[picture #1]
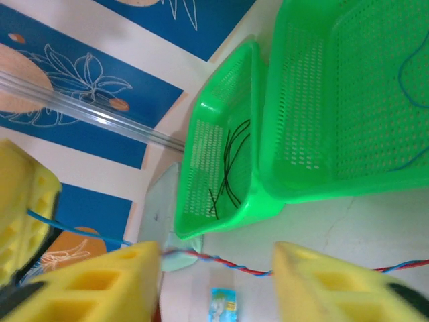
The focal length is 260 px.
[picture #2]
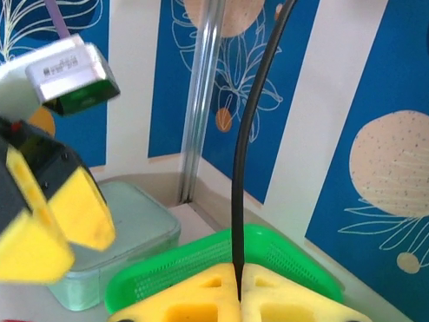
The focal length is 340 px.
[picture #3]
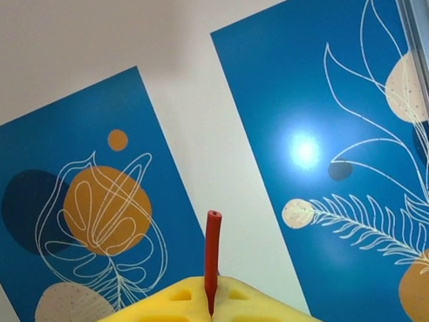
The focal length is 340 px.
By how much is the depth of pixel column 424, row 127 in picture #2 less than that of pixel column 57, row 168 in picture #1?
27.5 cm.
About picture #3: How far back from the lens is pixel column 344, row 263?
55.7 cm.
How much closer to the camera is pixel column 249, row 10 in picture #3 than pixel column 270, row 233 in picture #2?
23.0 cm.
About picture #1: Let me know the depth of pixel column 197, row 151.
63.0 cm.
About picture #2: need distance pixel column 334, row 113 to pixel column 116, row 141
49.1 cm.
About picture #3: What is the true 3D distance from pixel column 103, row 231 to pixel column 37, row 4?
38.2 cm.
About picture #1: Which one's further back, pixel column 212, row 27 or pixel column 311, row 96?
Pixel column 212, row 27.
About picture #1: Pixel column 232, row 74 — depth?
58.9 cm.
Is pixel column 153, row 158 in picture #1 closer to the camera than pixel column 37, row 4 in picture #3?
No.
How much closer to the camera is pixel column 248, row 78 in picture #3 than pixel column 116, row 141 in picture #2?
29.1 cm.
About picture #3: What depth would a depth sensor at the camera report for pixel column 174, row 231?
58.0 cm.
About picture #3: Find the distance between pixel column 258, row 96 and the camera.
52.3 cm.
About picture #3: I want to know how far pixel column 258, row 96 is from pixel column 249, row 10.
12.3 cm.
